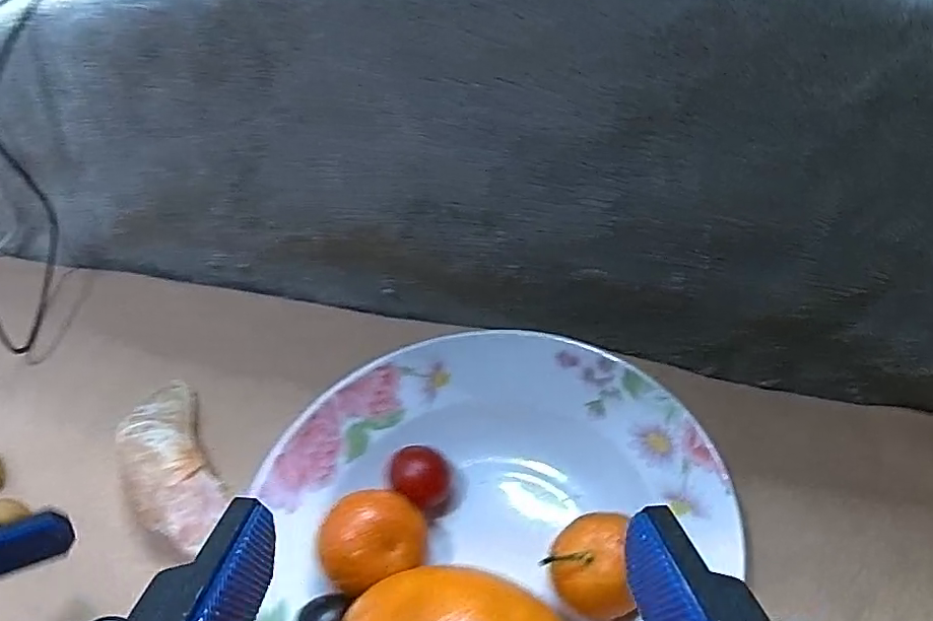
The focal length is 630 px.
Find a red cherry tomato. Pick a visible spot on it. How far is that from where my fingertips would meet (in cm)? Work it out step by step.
Where the fingertips would meet: at (449, 524), depth ~ 12.9 cm
Red cherry tomato: at (419, 473), depth ~ 22.6 cm
Forward = object depth - fingertip depth = 22.6 - 12.9 = 9.7 cm
Right of the fingertips ~ -1.0 cm
Down from the fingertips ~ 0.8 cm
Straight-line distance = sqrt(forward**2 + right**2 + down**2) = sqrt(9.7**2 + (-1.0)**2 + 0.8**2) = 9.8 cm
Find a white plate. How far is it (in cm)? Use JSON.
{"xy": [549, 431], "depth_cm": 23.5}
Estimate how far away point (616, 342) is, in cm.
26.1
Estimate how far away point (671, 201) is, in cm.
19.0
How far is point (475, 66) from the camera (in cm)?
17.5
